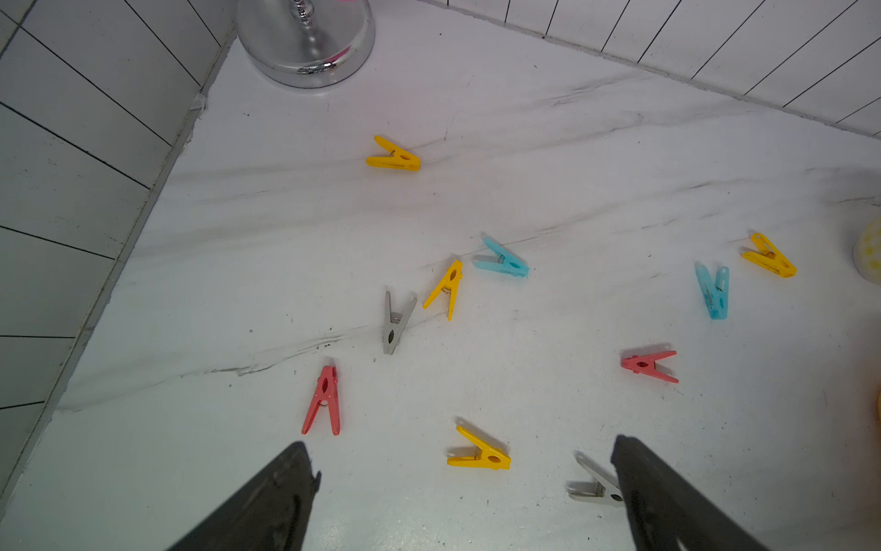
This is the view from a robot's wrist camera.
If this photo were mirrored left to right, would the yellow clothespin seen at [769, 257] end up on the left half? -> yes
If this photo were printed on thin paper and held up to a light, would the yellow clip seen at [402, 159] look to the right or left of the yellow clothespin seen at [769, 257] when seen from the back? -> right
